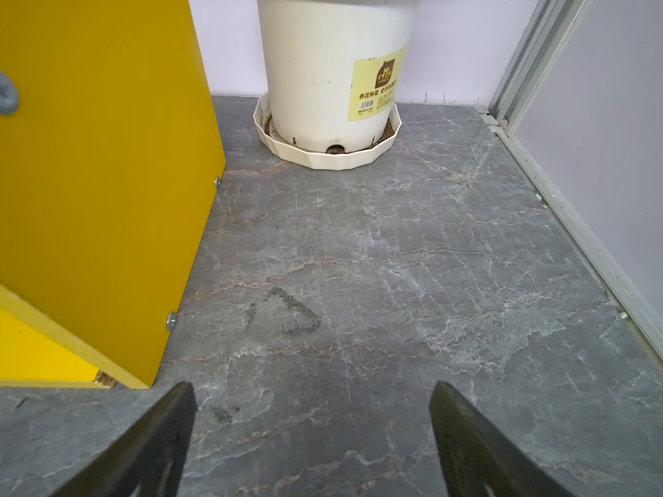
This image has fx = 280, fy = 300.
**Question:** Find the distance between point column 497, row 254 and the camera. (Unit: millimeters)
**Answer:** Around 234 mm.

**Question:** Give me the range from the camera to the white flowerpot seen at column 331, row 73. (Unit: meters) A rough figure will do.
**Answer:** Its depth is about 0.23 m.

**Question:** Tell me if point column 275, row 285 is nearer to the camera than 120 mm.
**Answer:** No.

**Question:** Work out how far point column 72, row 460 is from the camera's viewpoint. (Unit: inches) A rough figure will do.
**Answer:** Approximately 5 in.

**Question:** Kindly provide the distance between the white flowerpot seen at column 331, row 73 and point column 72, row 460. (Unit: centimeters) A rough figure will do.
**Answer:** My estimate is 28 cm.

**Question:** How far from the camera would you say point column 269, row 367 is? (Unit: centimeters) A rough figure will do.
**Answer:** About 17 cm.

